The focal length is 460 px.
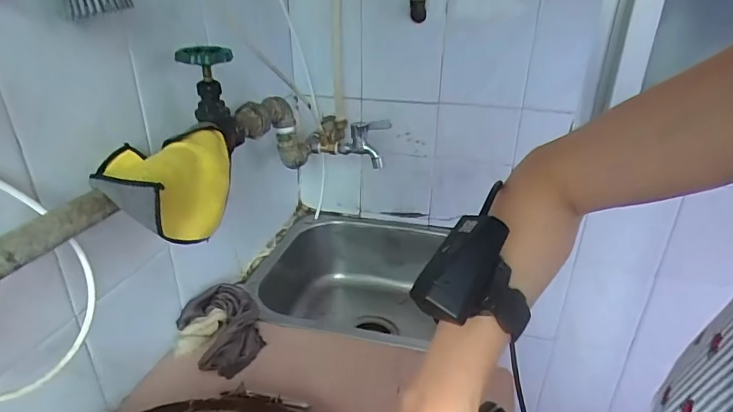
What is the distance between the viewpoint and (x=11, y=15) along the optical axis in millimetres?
365

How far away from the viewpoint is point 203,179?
487mm

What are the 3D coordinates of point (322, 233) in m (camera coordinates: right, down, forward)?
(-0.092, 0.057, 0.947)

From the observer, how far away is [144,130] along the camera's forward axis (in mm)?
511

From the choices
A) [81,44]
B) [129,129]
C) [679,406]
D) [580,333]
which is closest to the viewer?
[679,406]

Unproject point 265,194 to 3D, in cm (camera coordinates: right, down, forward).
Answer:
(-18.4, -2.1, 83.2)

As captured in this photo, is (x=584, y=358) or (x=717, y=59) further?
(x=584, y=358)

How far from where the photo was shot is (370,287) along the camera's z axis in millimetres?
981

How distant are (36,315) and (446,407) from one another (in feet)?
1.26

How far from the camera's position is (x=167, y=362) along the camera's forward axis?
1.951ft

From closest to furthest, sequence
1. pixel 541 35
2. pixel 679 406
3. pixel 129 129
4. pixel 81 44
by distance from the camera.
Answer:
pixel 679 406 → pixel 81 44 → pixel 129 129 → pixel 541 35

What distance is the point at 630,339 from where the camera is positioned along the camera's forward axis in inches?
38.43

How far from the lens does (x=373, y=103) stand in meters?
0.86

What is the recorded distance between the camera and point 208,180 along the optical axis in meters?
0.49

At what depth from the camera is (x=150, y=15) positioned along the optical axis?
516 millimetres

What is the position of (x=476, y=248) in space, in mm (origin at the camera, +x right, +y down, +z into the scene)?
(68, 26, 279)

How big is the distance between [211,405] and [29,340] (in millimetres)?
179

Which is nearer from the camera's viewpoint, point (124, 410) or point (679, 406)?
point (679, 406)

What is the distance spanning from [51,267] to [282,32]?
473 millimetres

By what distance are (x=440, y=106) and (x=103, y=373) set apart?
2.206 ft

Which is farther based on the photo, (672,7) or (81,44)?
(672,7)

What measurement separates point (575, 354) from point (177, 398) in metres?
0.82

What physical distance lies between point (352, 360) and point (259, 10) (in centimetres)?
53.3
